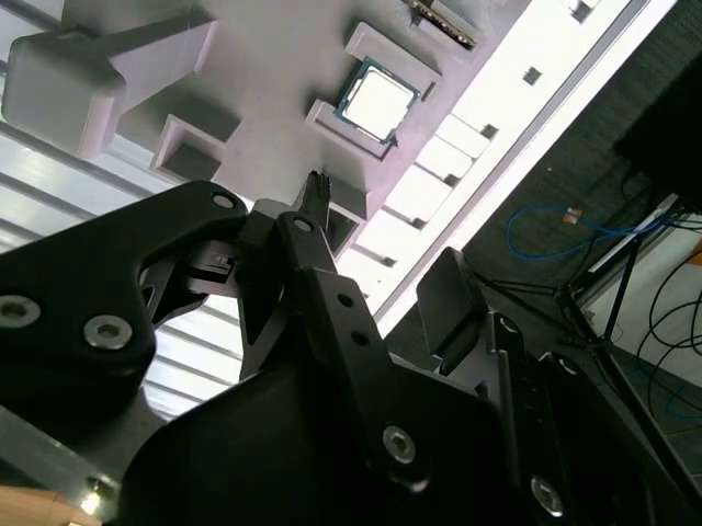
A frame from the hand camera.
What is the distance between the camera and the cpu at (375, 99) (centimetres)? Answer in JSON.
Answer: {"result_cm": 25}
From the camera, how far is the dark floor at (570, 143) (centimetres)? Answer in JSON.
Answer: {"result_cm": 115}
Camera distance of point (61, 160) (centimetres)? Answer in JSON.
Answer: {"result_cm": 30}
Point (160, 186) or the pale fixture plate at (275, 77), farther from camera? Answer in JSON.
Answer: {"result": "point (160, 186)"}
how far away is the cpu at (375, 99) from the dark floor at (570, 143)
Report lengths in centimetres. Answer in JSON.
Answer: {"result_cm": 109}
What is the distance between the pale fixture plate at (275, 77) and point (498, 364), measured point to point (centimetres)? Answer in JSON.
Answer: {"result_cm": 22}
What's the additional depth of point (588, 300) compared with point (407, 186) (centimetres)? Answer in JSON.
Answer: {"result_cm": 97}
